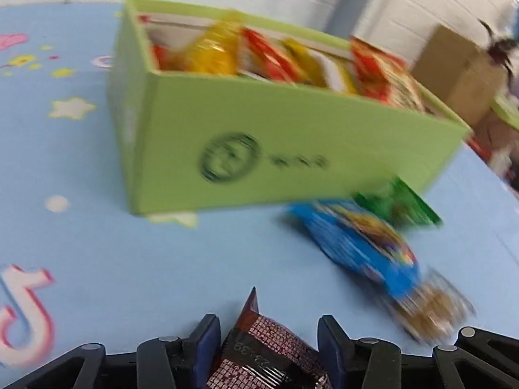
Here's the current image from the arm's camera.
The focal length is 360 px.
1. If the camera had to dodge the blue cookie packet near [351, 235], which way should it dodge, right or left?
left
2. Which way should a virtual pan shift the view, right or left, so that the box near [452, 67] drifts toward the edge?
left
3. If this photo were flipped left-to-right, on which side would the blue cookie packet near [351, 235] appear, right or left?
left
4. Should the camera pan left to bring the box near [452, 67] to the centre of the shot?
no
